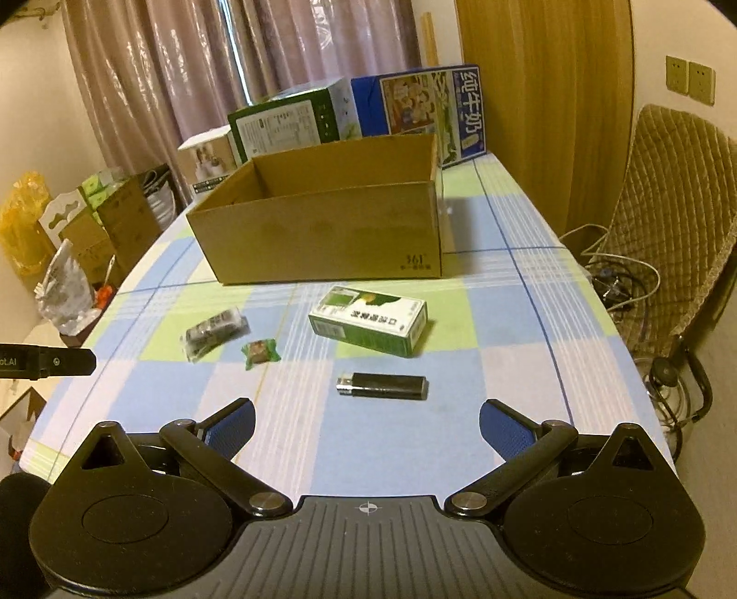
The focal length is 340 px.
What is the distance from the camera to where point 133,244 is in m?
1.194

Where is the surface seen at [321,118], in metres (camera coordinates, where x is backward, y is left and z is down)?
(-0.533, 0.081, -0.352)

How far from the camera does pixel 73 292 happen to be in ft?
3.113

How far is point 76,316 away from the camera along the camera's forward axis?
942 mm

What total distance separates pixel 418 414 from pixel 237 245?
32.3cm

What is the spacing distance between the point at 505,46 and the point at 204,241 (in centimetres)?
76.9

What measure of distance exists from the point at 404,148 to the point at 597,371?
0.427 m

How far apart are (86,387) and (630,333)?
110.7cm

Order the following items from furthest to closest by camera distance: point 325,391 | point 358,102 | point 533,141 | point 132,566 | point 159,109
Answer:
point 159,109 → point 533,141 → point 358,102 → point 325,391 → point 132,566

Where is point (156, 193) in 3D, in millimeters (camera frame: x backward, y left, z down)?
(-1380, 1032, -610)

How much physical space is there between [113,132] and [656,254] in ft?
8.120

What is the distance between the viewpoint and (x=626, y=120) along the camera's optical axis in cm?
62.6

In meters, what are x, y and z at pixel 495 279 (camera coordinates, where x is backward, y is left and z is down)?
(-0.403, -0.158, -0.047)

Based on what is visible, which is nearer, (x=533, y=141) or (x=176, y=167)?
(x=533, y=141)

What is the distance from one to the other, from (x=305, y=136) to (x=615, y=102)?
2.673 ft

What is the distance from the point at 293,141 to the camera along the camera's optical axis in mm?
565

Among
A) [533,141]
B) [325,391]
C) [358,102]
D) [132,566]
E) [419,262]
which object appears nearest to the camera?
[132,566]

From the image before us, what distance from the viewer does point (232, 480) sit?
0.062 m

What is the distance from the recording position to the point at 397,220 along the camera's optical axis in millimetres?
372

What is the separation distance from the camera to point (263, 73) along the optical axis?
1.224 m

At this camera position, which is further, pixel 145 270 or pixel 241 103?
pixel 241 103

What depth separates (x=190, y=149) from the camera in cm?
59.5

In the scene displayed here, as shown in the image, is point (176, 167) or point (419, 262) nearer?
point (419, 262)
